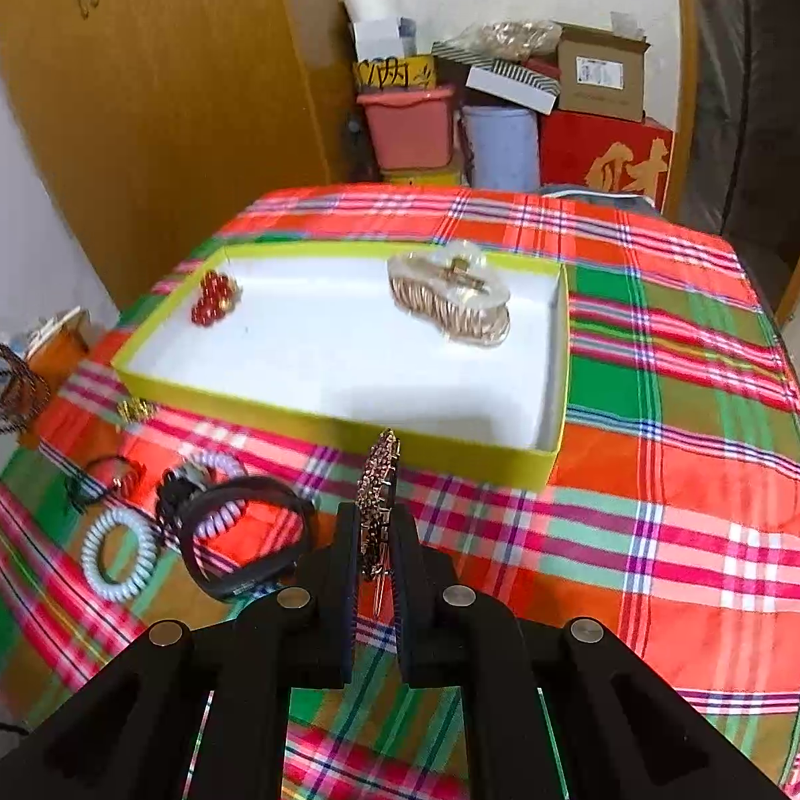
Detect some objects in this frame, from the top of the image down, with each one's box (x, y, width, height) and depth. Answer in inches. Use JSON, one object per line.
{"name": "pink plastic bucket", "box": [357, 86, 97, 84], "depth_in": 31.1}
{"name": "red box", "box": [540, 109, 133, 99], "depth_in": 31.8}
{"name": "gold hair clip", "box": [388, 242, 122, 105], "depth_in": 8.8}
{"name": "white yellow box", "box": [112, 242, 457, 249], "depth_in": 10.4}
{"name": "red bead hair tie", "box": [191, 270, 49, 58], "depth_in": 11.7}
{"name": "gold hair clip", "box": [117, 397, 39, 29], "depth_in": 10.1}
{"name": "spiral hair tie", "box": [189, 450, 57, 93], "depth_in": 7.6}
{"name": "black hair tie", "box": [65, 454, 79, 59], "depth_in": 8.7}
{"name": "spiral hair tie", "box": [81, 507, 77, 95], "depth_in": 7.8}

